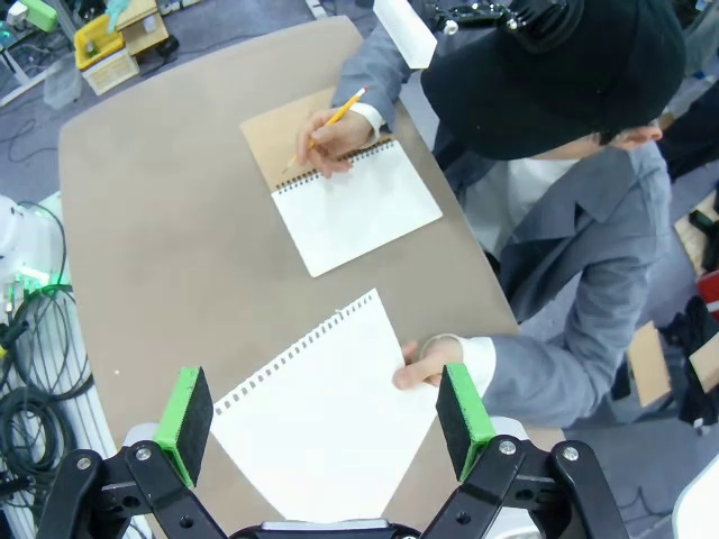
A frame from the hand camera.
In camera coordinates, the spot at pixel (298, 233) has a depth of 56.1 cm.
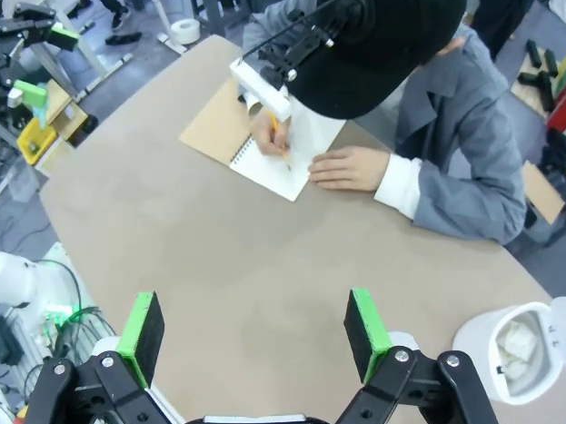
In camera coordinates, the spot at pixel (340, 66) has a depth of 35.9 cm.
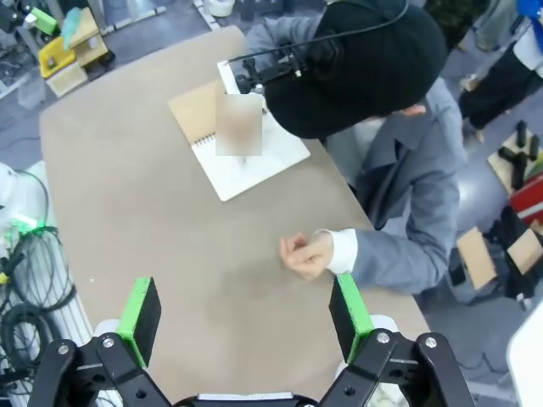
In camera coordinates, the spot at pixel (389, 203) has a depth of 70.6 cm.
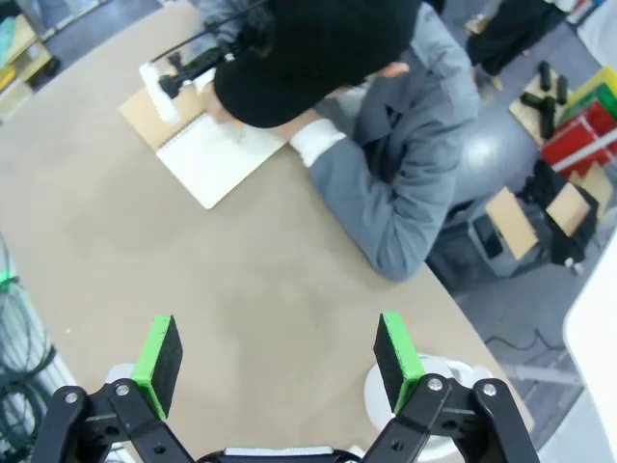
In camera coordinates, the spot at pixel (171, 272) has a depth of 52.1 cm.
